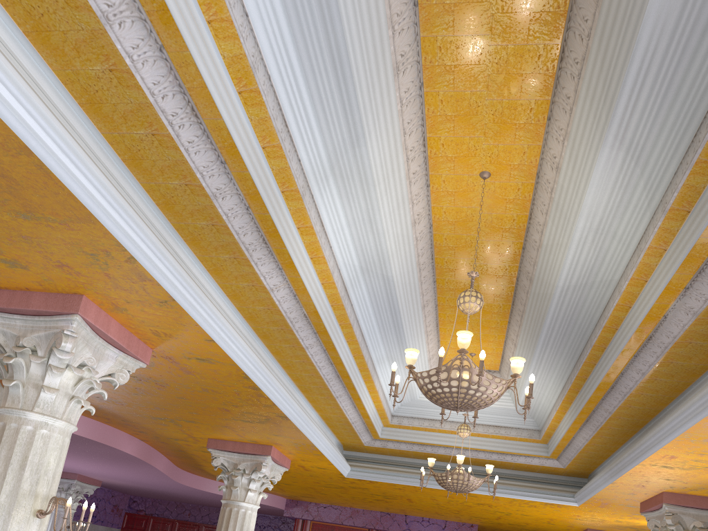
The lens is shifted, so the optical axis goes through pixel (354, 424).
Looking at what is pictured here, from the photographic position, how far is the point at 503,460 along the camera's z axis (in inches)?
394

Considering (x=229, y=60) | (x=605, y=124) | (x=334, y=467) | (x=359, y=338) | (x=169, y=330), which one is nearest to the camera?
(x=229, y=60)

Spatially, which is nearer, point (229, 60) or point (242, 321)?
point (229, 60)

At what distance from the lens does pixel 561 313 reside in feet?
19.9

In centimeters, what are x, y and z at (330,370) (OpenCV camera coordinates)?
(-28, -65, 707)

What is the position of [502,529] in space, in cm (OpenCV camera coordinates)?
(373, 262, 1482)

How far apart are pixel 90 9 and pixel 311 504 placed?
13468mm

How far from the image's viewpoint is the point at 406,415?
10021 mm

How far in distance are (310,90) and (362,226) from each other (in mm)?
1480

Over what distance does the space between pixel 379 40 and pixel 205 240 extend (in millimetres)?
1804

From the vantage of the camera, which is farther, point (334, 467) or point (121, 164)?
point (334, 467)

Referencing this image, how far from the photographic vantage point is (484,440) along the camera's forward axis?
985 centimetres

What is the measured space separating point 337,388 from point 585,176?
4.15m

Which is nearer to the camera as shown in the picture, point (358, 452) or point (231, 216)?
point (231, 216)

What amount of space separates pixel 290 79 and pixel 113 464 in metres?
9.72

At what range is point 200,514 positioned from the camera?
18.4 m

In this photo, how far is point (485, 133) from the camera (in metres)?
4.52

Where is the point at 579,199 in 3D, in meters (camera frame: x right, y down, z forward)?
(1.68, -1.68, 4.41)

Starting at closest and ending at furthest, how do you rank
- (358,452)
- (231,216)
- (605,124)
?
(605,124) → (231,216) → (358,452)

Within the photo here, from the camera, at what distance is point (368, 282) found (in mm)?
6007

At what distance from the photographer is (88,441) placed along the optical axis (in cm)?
927

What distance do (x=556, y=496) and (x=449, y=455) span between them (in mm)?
1878

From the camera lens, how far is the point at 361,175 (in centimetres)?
447
